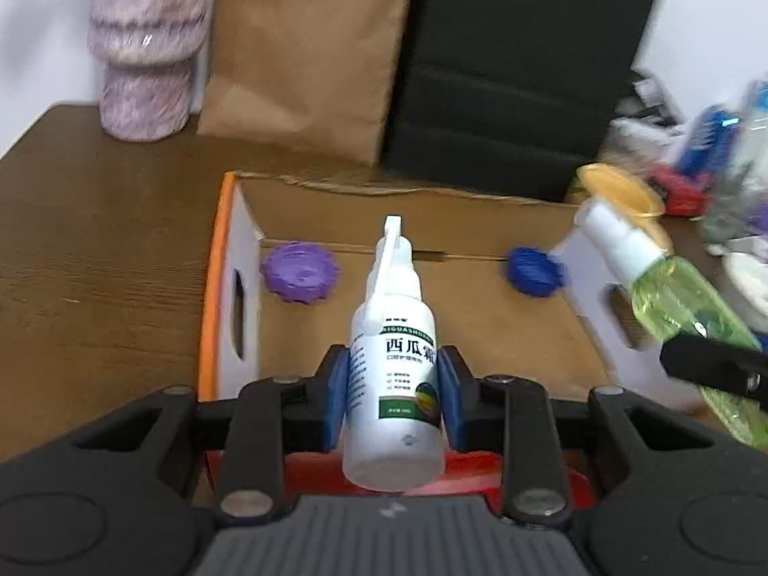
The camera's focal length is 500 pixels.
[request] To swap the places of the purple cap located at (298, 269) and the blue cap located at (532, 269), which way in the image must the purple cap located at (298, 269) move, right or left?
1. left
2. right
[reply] 2. right
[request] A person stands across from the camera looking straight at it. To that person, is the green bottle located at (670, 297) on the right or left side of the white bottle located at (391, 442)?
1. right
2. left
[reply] 2. left
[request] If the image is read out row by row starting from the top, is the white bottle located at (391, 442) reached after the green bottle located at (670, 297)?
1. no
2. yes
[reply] 2. yes
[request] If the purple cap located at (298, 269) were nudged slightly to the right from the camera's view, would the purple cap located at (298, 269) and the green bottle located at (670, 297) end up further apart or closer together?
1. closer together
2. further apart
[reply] 1. closer together
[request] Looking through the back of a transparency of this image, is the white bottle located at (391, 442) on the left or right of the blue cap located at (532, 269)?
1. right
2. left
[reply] 1. right
